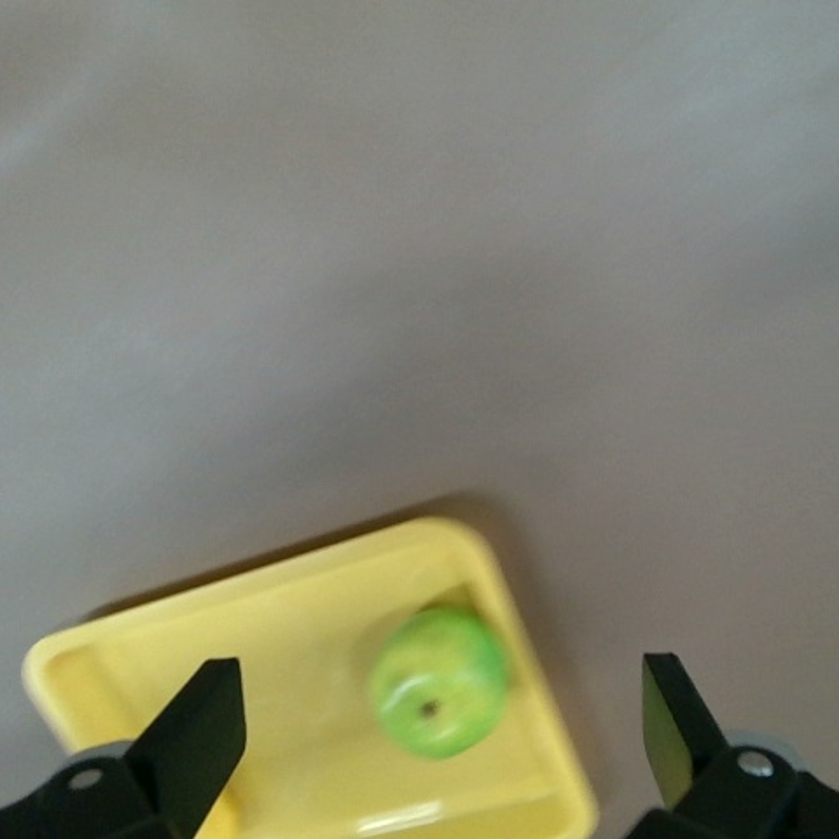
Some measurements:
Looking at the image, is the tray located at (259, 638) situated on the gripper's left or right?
Left, no doubt.
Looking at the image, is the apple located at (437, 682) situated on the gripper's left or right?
Left, no doubt.
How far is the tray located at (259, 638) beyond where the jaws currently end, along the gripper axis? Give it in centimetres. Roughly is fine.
Approx. 28 cm.
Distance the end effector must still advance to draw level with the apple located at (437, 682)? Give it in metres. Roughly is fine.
Estimated 0.21 m.
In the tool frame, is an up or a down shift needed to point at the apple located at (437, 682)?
It's down.
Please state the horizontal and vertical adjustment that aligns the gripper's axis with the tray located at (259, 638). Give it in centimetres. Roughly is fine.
It's 14 cm to the left and 12 cm down in the gripper's frame.
